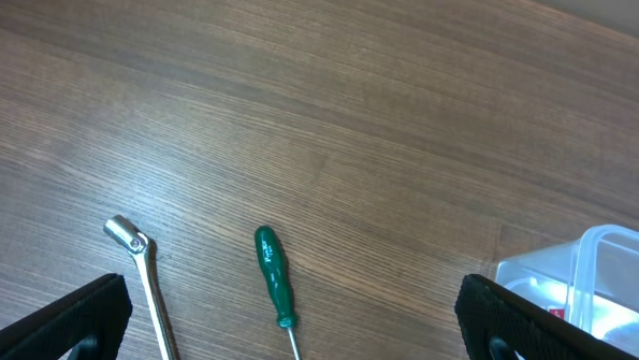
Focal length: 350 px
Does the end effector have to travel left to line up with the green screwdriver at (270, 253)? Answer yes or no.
yes
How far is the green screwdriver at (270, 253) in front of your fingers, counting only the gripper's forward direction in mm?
133
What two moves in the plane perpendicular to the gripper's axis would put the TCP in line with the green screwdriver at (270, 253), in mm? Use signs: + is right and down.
[-19, 98]
